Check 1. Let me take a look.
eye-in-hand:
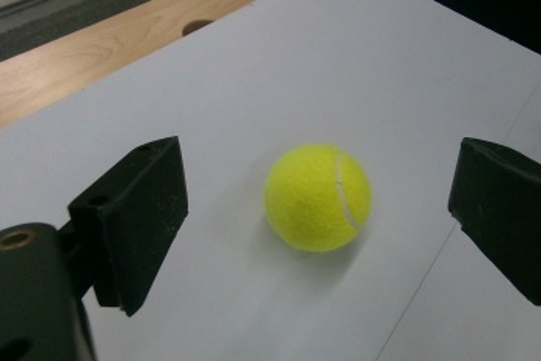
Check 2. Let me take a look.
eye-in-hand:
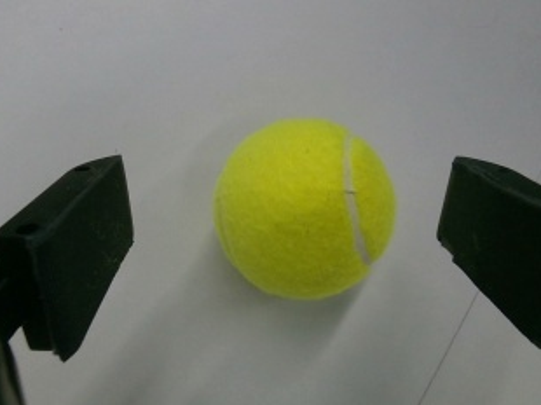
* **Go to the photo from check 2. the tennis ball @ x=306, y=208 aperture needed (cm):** 6.2
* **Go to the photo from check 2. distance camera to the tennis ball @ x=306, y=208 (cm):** 11.2
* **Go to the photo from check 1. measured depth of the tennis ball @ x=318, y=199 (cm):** 18.0
